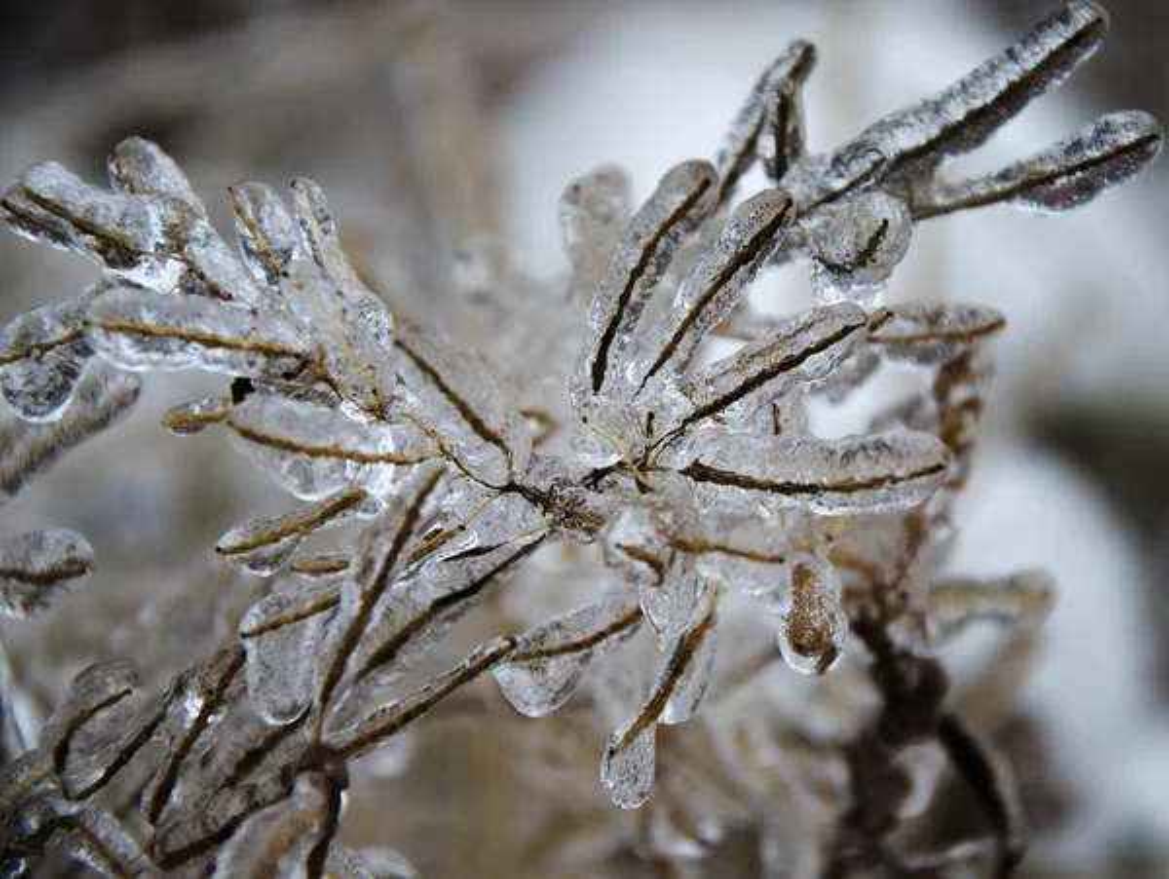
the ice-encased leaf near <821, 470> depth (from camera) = 13 cm
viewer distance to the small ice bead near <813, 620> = 13 cm
